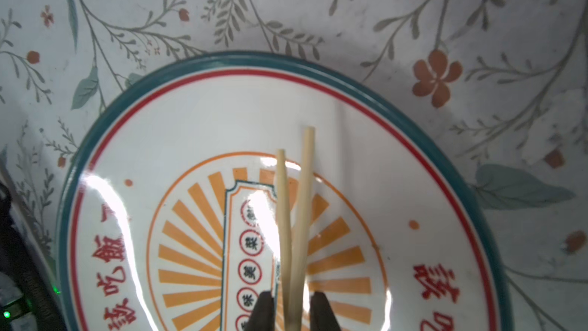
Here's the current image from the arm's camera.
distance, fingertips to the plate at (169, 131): 0.088 m
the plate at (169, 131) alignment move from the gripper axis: 0.057 m left, 0.050 m up
